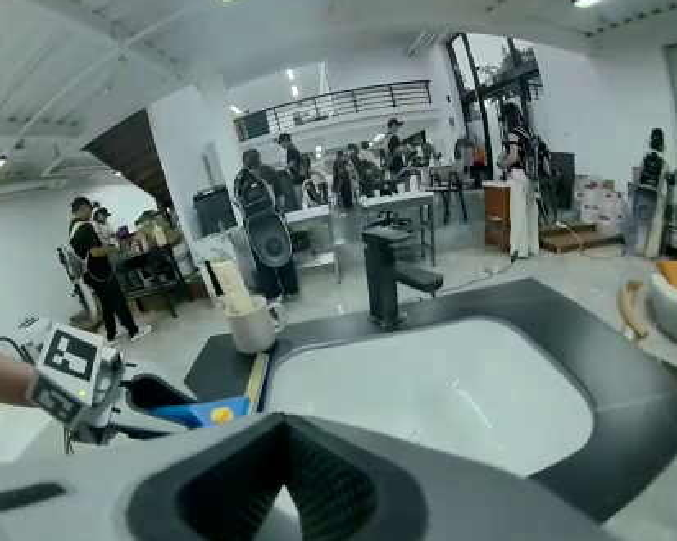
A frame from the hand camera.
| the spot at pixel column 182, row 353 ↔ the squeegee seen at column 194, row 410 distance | 6.6 feet |
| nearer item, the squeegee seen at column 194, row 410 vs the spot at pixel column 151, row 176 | The squeegee seen at column 194, row 410 |
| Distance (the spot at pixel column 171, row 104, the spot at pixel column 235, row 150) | 4.9 feet |
